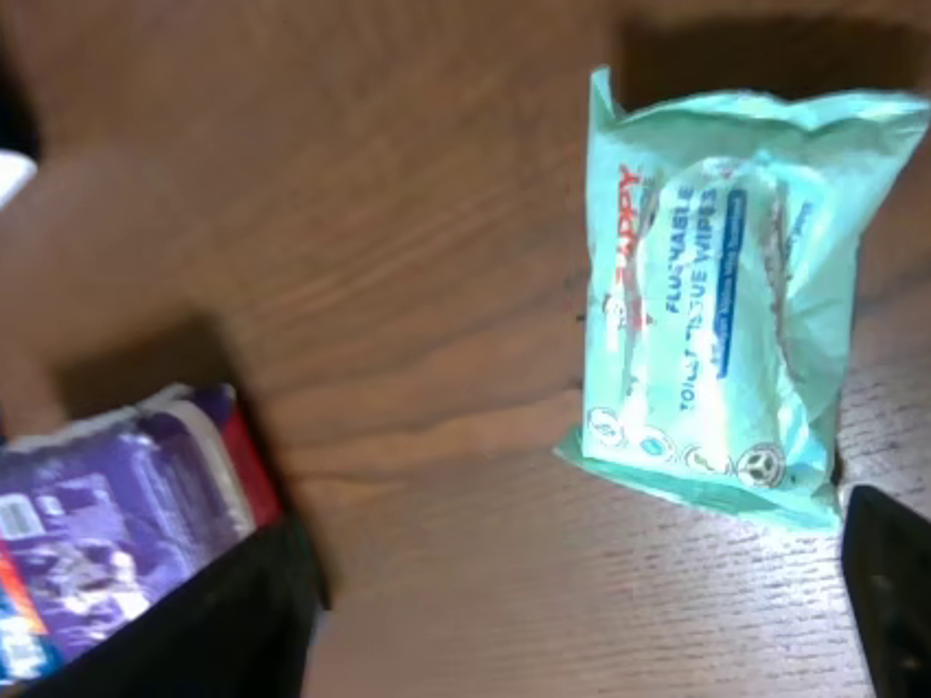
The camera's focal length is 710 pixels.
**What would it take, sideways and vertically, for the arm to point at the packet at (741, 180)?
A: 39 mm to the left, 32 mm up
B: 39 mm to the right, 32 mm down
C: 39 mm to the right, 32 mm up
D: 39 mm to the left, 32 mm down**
C

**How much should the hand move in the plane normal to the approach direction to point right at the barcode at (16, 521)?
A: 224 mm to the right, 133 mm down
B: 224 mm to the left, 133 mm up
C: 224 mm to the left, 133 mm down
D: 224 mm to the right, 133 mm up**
C

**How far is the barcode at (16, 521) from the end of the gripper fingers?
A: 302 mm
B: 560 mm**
A

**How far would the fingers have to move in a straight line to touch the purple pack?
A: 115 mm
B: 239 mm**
B

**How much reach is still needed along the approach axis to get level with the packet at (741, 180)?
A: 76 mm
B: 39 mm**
A

